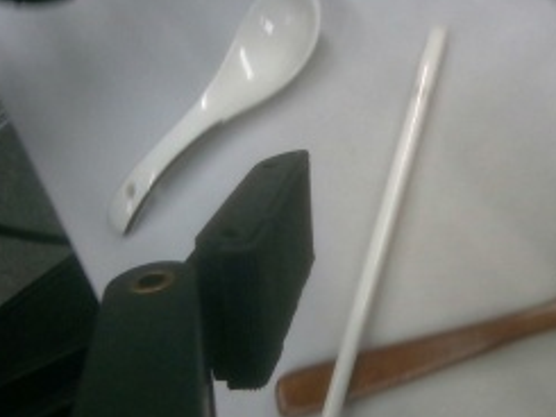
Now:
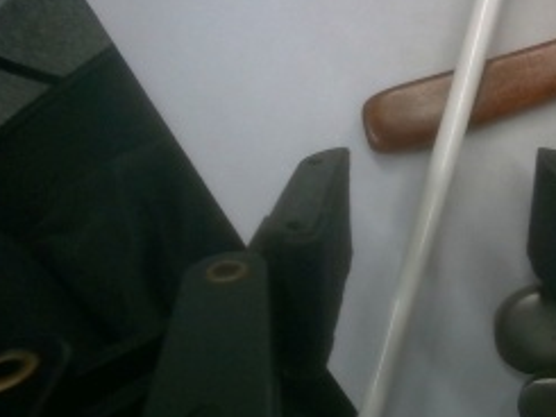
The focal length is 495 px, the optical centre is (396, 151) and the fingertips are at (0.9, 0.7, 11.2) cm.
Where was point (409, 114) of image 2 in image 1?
[308, 388]
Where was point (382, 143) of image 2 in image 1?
[289, 409]
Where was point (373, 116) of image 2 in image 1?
[283, 388]
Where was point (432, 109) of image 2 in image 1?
[323, 386]
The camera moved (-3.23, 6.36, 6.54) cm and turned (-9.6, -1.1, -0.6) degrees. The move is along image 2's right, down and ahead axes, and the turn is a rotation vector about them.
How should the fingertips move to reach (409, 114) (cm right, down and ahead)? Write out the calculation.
Same point in image 1: (308, 388)
Lens distortion: small
With the camera's turn undone = (308, 388) rotated by (9.6, 1.1, 0.6) degrees = (321, 291)
Shift in y = 291 - 114 = 177 px
Pixels from centre = 291 - 151 = 140 px
Depth = (focal length * move down - pixels from centre * move ahead) / shift = (495 * 6.36 - 140 * 6.54) / 177 = (3148.2 - 915.6) / 177 = 2232.6 / 177 = 12.6 cm
Right of the camera = (x - centre x) * depth / focal length = (409 - 396) * 12.6 / 495 = 0.3 cm
Down from the camera = (y - centre y) * depth / focal length = (114 - 151) * 12.6 / 495 = -0.9 cm
Offset = (right, down, depth) - fingertips = (0.3, -0.9, 12.6) - (0.9, 0.7, 11.2) = (-0.6, -1.6, 1.4) cm
Between the fingers? no
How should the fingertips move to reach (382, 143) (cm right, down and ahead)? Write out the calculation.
Same point in image 1: (289, 409)
Lens distortion: small
With the camera's turn undone = (289, 409) rotated by (9.6, 1.1, 0.6) degrees = (304, 309)
Shift in y = 309 - 143 = 166 px
Pixels from centre = 309 - 151 = 158 px
Depth = (focal length * move down - pixels from centre * move ahead) / shift = (495 * 6.36 - 158 * 6.54) / 166 = (3148.2 - 1033.32) / 166 = 2114.88 / 166 = 12.7 cm
Right of the camera = (x - centre x) * depth / focal length = (382 - 396) * 12.7 / 495 = -0.4 cm
Down from the camera = (y - centre y) * depth / focal length = (143 - 151) * 12.7 / 495 = -0.2 cm
Offset = (right, down, depth) - fingertips = (-0.4, -0.2, 12.7) - (0.9, 0.7, 11.2) = (-1.3, -0.9, 1.5) cm
Between the fingers? no
